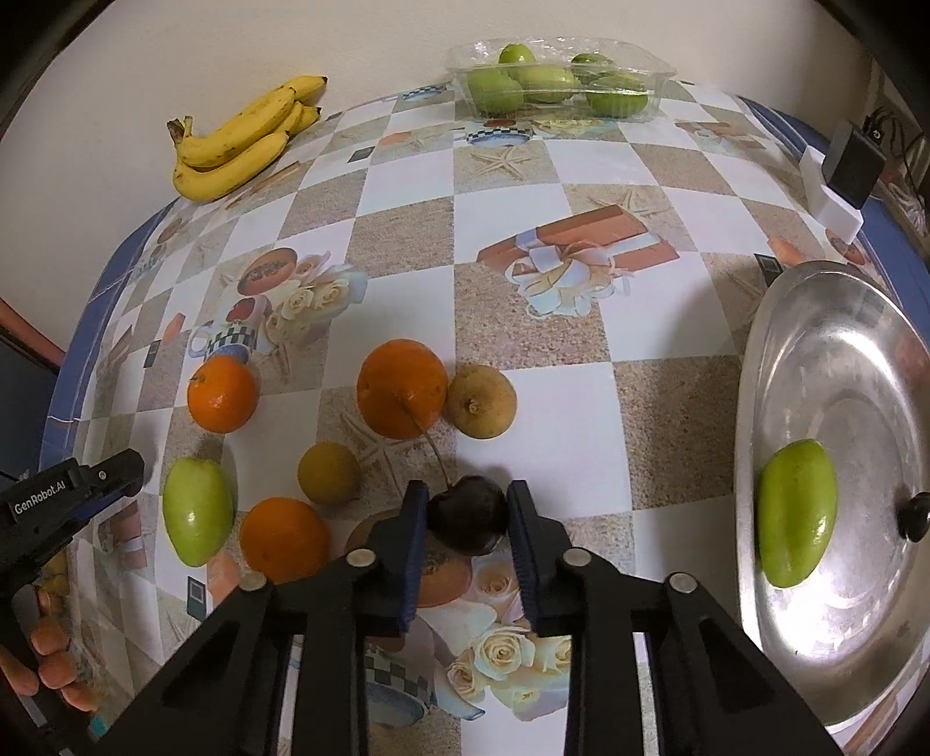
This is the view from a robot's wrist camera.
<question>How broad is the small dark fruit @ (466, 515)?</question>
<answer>0.026 m</answer>
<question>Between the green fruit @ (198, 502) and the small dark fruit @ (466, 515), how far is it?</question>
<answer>0.121 m</answer>
